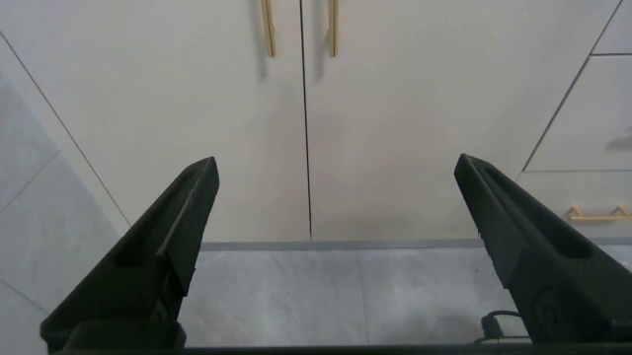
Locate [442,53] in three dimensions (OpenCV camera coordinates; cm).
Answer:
(18.2, -17.7, 44.6)

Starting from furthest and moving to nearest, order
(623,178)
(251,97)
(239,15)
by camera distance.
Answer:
(623,178)
(251,97)
(239,15)

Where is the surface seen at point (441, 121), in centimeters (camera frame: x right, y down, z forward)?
(21.2, -9.7, 52.5)

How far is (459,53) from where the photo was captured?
1.464 ft

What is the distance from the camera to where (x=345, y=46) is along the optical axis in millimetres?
437

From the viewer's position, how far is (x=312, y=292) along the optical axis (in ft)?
2.555

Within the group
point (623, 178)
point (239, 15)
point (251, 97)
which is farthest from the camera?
point (623, 178)

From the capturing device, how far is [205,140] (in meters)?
0.547

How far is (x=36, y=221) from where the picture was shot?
1.723ft

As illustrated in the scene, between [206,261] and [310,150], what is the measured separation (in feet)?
1.540

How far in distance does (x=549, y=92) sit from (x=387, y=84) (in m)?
0.255

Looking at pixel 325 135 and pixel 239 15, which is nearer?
pixel 239 15

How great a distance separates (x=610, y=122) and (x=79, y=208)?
3.164 feet

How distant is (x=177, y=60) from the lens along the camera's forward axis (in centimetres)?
44.9

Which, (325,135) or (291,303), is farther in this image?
(291,303)

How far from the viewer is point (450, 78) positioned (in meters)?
0.472

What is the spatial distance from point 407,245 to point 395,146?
387 mm

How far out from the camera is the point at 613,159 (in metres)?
0.589

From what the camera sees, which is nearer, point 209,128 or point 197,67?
point 197,67

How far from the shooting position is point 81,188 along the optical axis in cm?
62.0

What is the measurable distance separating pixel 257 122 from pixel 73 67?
0.878 ft

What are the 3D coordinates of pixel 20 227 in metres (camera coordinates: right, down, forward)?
(-0.455, 0.073, 0.499)

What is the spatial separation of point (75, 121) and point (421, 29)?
0.548m
